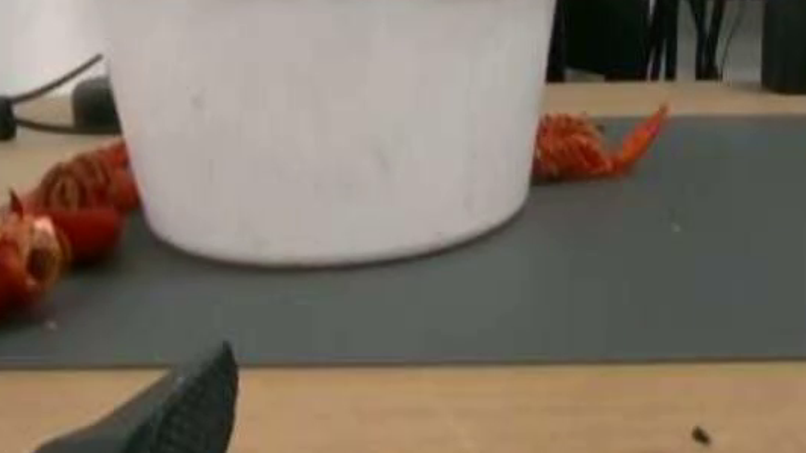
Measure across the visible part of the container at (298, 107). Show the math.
Real size ≈ 17.5 cm
Endpoints: (118, 107), (540, 107)
Size in the image = 540 - 118 = 422 px
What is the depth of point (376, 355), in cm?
22.9
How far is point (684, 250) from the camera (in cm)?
30.8
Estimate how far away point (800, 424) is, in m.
0.190
